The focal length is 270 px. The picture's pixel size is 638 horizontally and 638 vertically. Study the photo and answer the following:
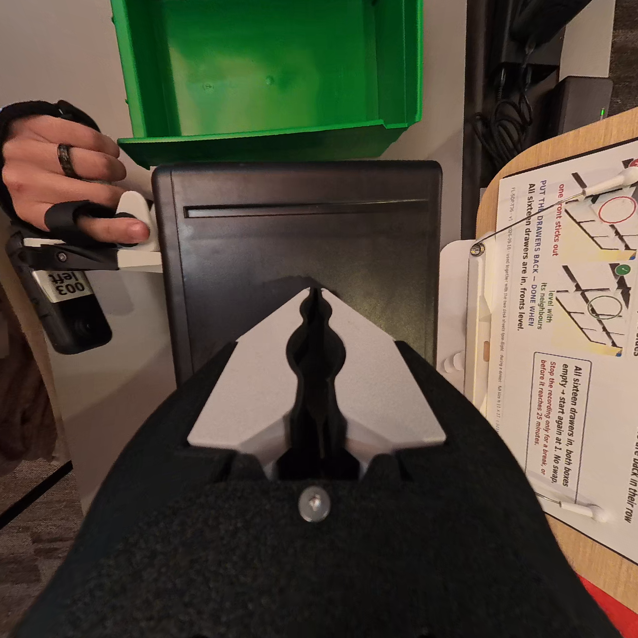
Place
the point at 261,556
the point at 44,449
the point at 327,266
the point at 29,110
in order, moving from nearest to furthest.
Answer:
the point at 261,556, the point at 327,266, the point at 29,110, the point at 44,449

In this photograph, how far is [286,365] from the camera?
8.5cm

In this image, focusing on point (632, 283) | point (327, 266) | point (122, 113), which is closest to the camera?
point (327, 266)

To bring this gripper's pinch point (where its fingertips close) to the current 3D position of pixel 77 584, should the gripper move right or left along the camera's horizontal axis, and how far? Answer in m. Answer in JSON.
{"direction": "left", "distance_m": 0.038}

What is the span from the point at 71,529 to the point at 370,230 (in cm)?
173.4

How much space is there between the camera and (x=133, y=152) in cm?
26.4

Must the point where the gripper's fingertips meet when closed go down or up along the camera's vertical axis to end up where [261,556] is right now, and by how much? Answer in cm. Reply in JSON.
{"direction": "down", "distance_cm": 5.3}

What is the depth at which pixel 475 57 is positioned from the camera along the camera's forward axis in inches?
12.94

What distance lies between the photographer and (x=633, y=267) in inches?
6.76

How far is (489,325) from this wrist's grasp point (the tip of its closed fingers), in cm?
18.1

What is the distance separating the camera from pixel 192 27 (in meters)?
0.315

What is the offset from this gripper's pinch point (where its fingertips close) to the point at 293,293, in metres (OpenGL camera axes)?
(-0.014, -0.001, -0.002)

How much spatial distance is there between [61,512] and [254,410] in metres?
1.689

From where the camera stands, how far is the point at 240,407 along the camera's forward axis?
0.237 ft

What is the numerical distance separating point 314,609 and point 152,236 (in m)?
0.236

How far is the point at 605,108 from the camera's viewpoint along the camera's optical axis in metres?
0.320

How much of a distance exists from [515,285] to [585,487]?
0.164 meters

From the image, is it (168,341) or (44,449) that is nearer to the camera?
(168,341)

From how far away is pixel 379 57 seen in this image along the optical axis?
314 mm

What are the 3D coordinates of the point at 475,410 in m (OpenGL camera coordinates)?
(0.042, -0.024, -0.071)

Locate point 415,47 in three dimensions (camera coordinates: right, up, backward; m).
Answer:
(0.087, 0.244, -0.240)

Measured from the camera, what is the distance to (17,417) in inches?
16.39

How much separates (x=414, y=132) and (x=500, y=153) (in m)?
0.108

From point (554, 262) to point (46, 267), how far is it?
38.3 cm

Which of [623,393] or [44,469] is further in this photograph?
[44,469]

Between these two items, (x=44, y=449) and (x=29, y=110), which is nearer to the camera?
(x=29, y=110)

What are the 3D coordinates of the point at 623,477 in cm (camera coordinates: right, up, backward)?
(21.3, -11.1, -18.7)
